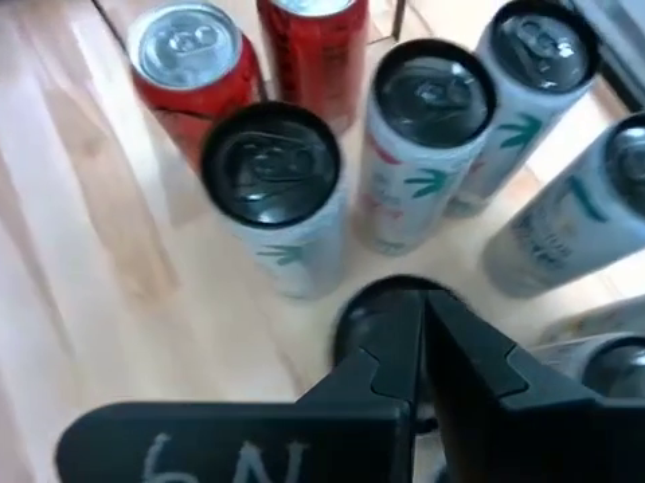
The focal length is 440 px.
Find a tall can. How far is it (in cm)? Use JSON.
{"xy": [273, 158], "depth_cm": 16.6}
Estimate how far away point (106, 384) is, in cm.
31.5
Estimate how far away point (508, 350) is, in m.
0.073
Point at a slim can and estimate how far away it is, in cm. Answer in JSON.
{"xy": [634, 193], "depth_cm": 17.9}
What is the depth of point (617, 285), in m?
0.377
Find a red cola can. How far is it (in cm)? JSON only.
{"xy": [195, 62], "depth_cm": 21.2}
